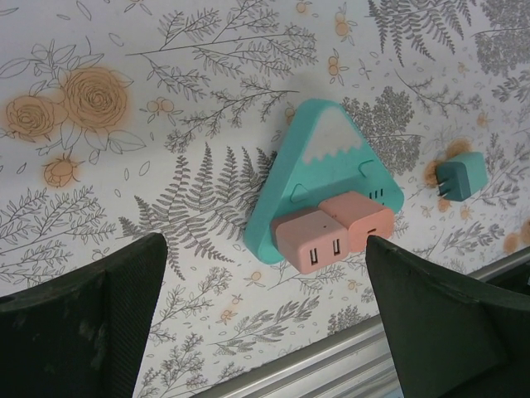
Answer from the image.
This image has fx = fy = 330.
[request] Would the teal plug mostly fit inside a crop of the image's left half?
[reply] no
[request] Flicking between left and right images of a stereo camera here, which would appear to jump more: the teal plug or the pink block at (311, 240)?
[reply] the pink block
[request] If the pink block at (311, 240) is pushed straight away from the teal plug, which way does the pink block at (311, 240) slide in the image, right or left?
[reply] left
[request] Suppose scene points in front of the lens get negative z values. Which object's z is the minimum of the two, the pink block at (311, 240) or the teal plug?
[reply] the teal plug
